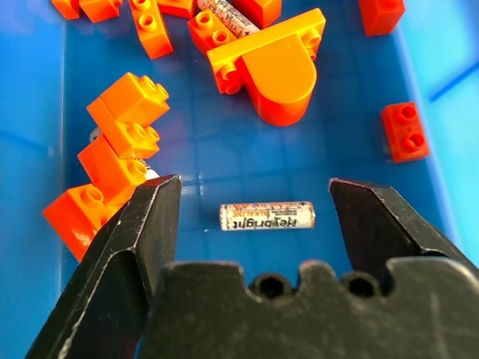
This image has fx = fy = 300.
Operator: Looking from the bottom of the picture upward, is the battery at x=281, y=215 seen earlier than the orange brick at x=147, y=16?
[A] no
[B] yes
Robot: B
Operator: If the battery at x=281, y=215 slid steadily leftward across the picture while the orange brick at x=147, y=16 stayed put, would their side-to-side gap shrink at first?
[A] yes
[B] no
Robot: A
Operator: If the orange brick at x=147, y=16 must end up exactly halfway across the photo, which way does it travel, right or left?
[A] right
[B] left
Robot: A
